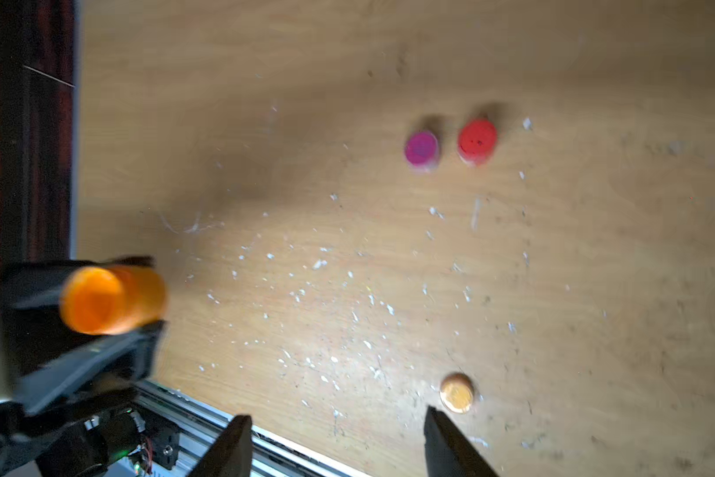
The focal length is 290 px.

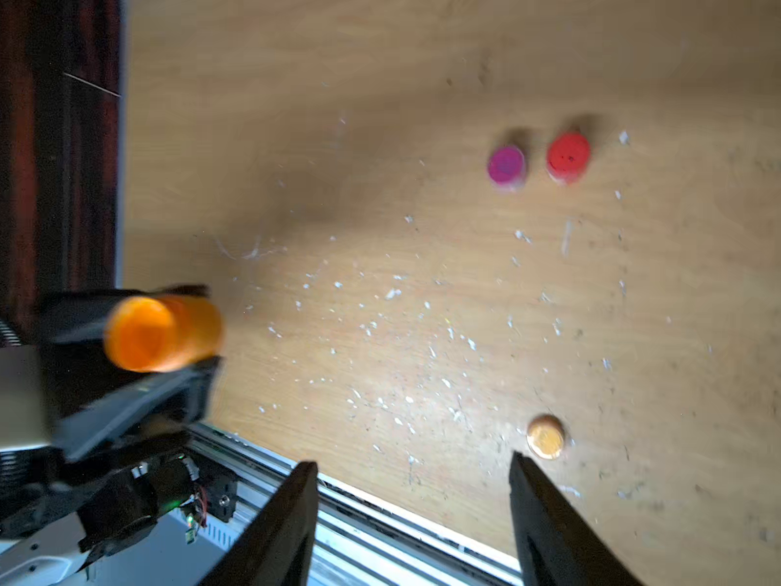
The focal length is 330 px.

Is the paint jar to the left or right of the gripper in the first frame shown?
left
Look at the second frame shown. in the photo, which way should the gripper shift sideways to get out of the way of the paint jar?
right
